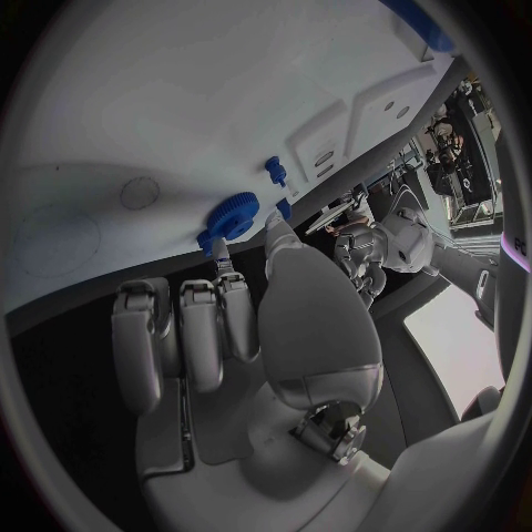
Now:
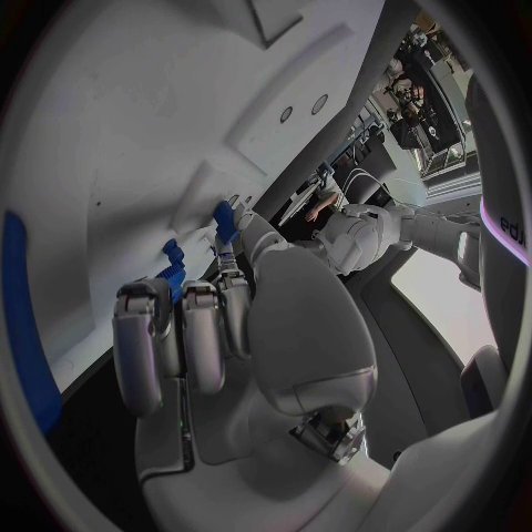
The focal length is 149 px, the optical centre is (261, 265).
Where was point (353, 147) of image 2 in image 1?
[390, 177]
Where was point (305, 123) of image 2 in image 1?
[389, 122]
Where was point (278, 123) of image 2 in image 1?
[382, 110]
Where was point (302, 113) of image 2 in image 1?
[393, 112]
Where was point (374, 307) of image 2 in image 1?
[381, 343]
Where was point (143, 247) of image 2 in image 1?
[267, 138]
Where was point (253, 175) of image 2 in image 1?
[344, 146]
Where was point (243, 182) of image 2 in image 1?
[340, 145]
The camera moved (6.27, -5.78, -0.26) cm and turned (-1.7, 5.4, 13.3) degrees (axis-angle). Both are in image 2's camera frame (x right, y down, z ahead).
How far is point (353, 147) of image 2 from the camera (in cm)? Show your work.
In image 1: (390, 177)
Lens distortion: too large to triangulate
Depth by eye ≈ 98.8 cm
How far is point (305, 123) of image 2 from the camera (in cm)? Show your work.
In image 1: (389, 122)
Lens distortion: too large to triangulate
Depth by eye ≈ 11.9 cm
